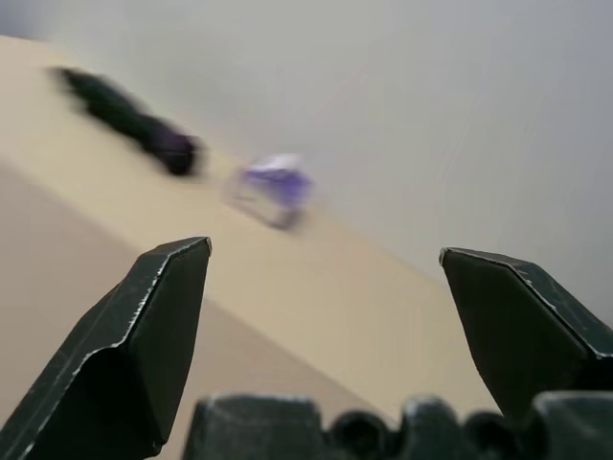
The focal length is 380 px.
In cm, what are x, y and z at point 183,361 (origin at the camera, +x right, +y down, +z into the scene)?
(-2.5, 2.8, 8.0)

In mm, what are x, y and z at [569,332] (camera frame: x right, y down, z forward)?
(43, 17, 61)

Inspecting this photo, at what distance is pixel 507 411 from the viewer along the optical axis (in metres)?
0.076

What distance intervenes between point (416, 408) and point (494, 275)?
3.6 centimetres

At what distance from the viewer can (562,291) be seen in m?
0.070

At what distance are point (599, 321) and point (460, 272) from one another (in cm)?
3.4

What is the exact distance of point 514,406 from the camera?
7.4cm

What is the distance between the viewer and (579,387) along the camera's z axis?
0.060m

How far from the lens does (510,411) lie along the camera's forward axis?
0.075 m

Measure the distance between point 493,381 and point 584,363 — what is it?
0.079ft

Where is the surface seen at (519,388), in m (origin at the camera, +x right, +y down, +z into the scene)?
(0.041, 0.030, 0.072)

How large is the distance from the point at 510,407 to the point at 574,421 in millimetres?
24

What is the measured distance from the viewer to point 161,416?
0.067 m

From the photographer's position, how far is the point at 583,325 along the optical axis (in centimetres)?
6.2

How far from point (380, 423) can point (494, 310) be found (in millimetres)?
36

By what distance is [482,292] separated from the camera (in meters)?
0.084

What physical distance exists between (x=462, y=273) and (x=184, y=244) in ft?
0.223

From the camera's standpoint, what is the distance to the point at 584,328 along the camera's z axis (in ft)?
0.201
